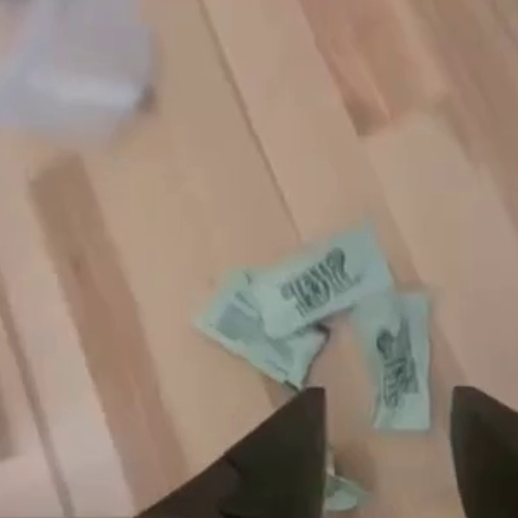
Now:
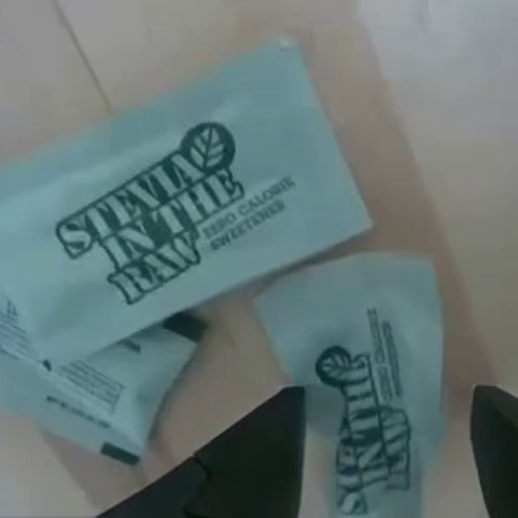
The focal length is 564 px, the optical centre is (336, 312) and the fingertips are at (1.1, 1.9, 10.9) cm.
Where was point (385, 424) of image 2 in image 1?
[404, 365]
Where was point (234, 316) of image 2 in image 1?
[341, 326]
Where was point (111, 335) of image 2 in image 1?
[294, 328]
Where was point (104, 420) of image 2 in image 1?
[287, 370]
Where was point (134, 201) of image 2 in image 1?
[308, 278]
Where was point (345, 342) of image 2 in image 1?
[390, 329]
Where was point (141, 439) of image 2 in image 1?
[300, 379]
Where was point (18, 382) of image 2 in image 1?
[257, 352]
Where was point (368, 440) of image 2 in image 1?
[397, 373]
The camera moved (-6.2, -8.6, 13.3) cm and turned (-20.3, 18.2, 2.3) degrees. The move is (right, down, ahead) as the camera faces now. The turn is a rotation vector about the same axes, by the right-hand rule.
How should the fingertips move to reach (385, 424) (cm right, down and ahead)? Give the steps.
Same point in image 1: (404, 365)
Lens distortion: small
Without the rotation = (404, 365) rotated by (20.3, -18.2, -2.3) degrees = (218, 160)
Parallax in y = 160 - 424 = -264 px
Pixels from centre = 160 - 312 = -152 px
Depth = (focal length * move down - pixels from centre * move ahead) / parallax = (564 * (-8.6) - (-152) * 13.3) / (-264) = (-4850.4 - (-2021.6)) / (-264) = -2828.8 / (-264) = 10.7 cm
Right of the camera = (x - centre x) * depth / focal length = (385 - 336) * 10.7 / 564 = 0.9 cm
Down from the camera = (y - centre y) * depth / focal length = (424 - 312) * 10.7 / 564 = 2.1 cm
Offset = (right, down, depth) - fingertips = (0.9, 2.1, 10.7) - (1.1, 1.9, 10.9) = (-0.2, 0.2, -0.2) cm
Between the fingers? yes
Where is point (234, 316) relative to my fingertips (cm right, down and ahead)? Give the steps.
Same point in image 1: (341, 326)
Lens distortion: small
Without the rotation = (341, 326) rotated by (20.3, -18.2, -2.3) degrees = (145, 116)
Parallax in y = 116 - 316 = -200 px
Pixels from centre = 116 - 312 = -196 px
Depth = (focal length * move down - pixels from centre * move ahead) / parallax = (564 * (-8.6) - (-196) * 13.3) / (-200) = (-4850.4 - (-2606.8)) / (-200) = -2243.6 / (-200) = 11.2 cm
Right of the camera = (x - centre x) * depth / focal length = (234 - 336) * 11.2 / 564 = -2.0 cm
Down from the camera = (y - centre y) * depth / focal length = (316 - 312) * 11.2 / 564 = 0.1 cm
Offset = (right, down, depth) - fingertips = (-2.0, 0.1, 11.2) - (1.1, 1.9, 10.9) = (-3.1, -1.8, 0.3) cm
Between the fingers? maybe
